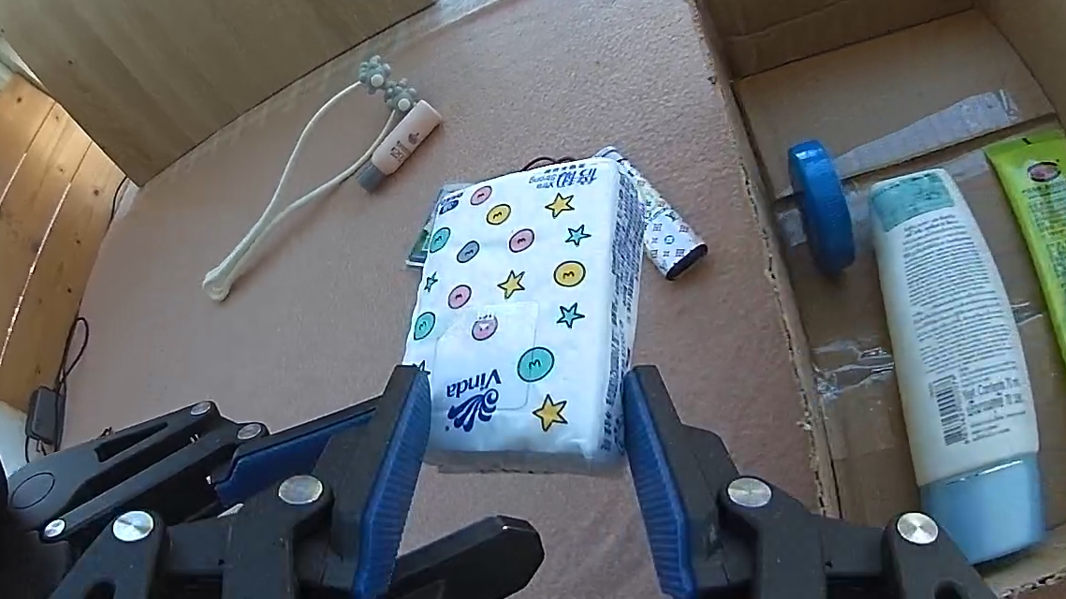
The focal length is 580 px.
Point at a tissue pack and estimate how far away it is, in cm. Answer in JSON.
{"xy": [533, 303], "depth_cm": 12.3}
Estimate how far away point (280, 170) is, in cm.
48.6
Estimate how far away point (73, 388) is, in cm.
54.5
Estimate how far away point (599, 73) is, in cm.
33.9
